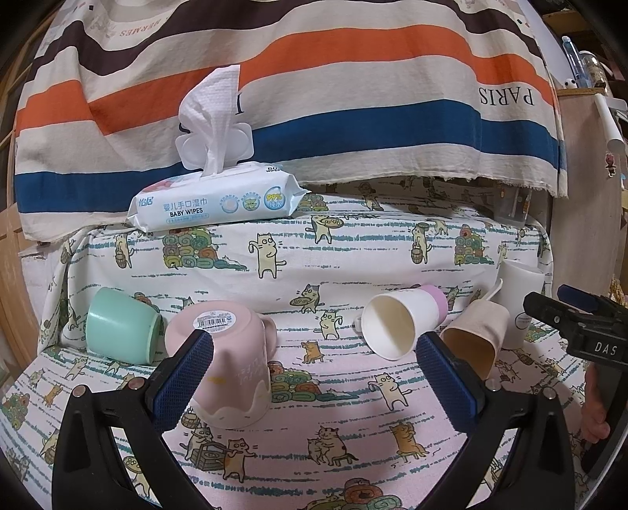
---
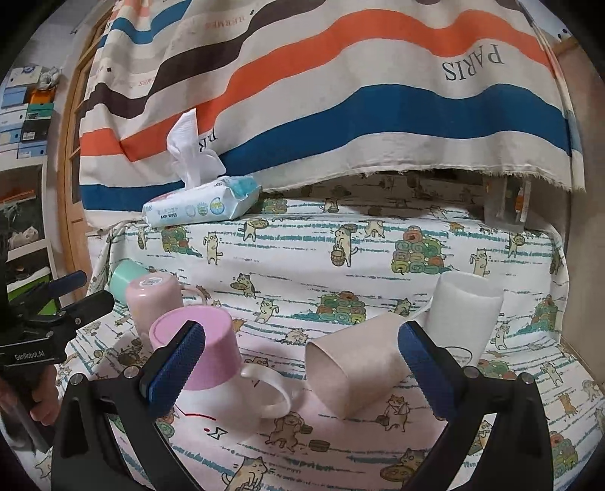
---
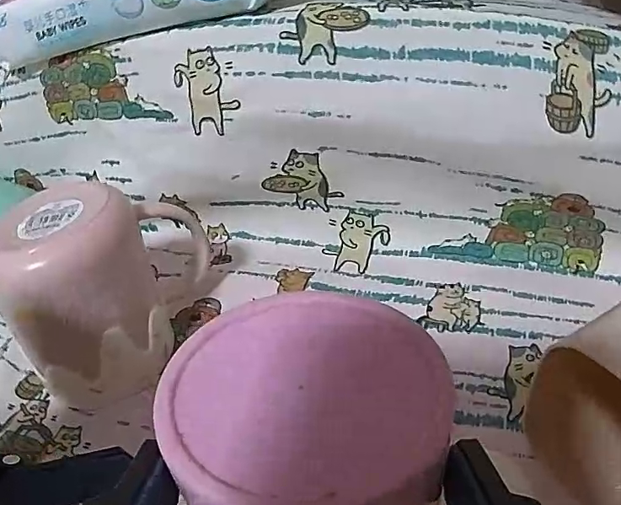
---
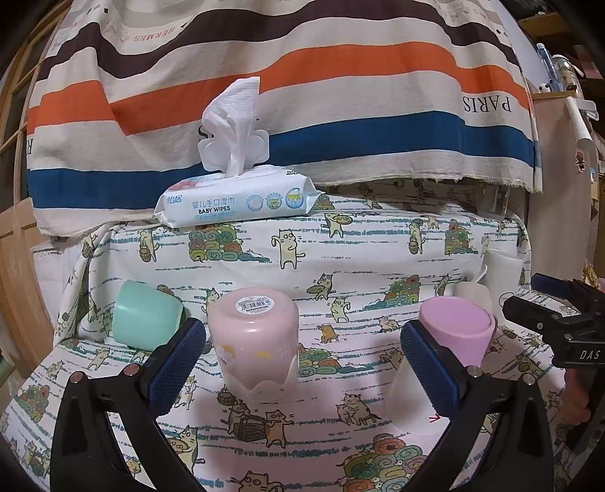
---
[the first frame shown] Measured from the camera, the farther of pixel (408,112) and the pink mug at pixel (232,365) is pixel (408,112).
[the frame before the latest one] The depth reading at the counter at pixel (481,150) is 0.256 m.
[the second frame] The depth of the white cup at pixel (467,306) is 0.160 m.
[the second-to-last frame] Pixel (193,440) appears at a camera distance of 0.097 m.
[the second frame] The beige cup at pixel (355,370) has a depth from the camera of 0.159 m.
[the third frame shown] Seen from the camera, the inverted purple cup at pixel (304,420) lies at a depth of 0.100 m.
